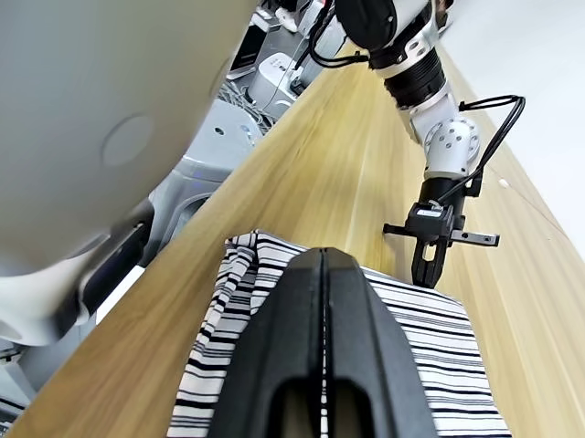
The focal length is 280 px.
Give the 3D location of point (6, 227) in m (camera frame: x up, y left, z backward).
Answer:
(0.002, 0.099, -0.093)

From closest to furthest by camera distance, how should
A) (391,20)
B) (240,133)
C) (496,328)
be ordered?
(391,20) < (496,328) < (240,133)

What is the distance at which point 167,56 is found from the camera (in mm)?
101

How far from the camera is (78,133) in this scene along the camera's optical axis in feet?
0.296

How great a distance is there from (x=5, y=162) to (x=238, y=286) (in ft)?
0.484

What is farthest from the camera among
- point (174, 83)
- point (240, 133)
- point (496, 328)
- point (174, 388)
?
point (240, 133)

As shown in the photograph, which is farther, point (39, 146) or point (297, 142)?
point (297, 142)

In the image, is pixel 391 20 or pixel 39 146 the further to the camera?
pixel 391 20

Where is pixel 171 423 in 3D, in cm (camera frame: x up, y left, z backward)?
(-10.5, 6.9, -15.3)

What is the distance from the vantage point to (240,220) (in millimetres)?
266

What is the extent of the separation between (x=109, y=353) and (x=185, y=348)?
41mm

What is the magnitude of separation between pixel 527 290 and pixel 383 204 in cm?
30.8

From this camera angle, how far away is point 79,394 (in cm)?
14.0

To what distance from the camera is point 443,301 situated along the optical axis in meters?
0.338

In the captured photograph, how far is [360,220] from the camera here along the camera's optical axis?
36.9 centimetres

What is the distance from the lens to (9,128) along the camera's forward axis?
2.90 inches

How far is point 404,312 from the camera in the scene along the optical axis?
0.295 meters

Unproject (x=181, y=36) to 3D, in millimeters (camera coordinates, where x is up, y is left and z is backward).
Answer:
(72, 42, -101)

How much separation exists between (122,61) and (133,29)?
0.010 meters

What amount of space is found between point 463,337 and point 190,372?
11.78 inches

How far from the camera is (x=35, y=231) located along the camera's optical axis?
0.104 metres

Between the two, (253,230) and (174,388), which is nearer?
(174,388)

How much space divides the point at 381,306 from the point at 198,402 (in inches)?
5.85
